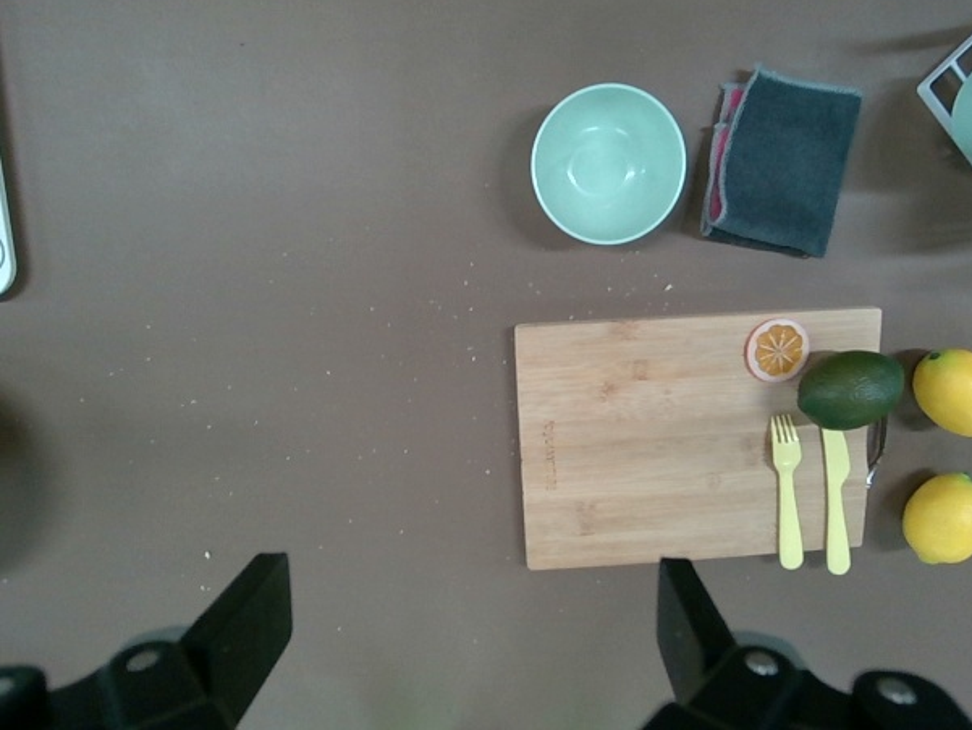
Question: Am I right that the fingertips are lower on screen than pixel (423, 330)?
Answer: Yes.

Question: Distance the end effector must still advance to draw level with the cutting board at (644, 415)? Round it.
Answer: Roughly 40 cm ahead of the tips.

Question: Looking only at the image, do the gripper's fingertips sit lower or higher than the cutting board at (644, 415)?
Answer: In the image, the gripper's fingertips appear lower than the cutting board at (644, 415).

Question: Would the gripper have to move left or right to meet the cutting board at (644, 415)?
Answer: I'd say right.

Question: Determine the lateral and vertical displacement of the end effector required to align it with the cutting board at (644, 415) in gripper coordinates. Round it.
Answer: The gripper should go 13 cm right and 5 cm down.

